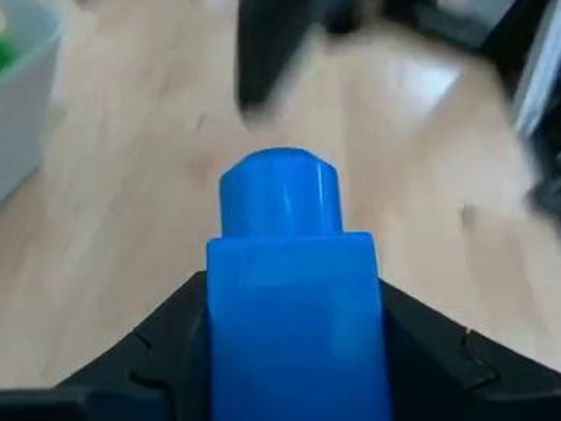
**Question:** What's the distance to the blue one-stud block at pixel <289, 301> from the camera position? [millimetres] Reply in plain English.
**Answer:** Its depth is about 85 mm.

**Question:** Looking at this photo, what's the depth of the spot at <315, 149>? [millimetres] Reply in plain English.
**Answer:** About 345 mm.

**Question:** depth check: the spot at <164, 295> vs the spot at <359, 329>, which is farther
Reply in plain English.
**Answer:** The spot at <164, 295> is further.

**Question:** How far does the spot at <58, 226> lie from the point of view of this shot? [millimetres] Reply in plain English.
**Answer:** Depth: 230 mm.

